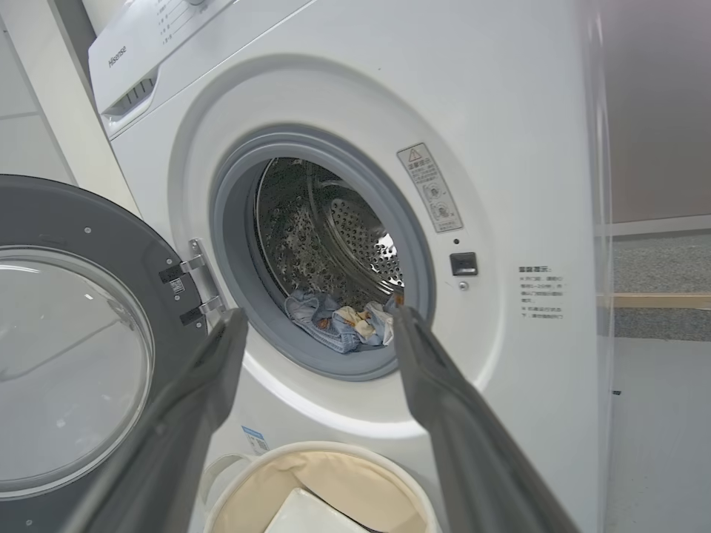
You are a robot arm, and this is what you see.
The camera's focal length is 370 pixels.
Q: Estimate the distance from the camera to the grey seal at column 227, row 243. I need it in centimetres. Number only.
A: 52.9
Q: Is it the hinge at column 207, row 280 or the spot at pixel column 638, row 159 that's closer to the camera?
A: hinge at column 207, row 280
Q: Can you tell how much farther the camera is from the spot at pixel column 286, row 394 than from the spot at pixel column 215, row 369? I need it in centimetres. Number only.
A: 50.4
Q: what's the real distance the grey seal at column 227, row 243 to the spot at pixel column 574, row 360
I need it in centimetres. Number only.
A: 44.2
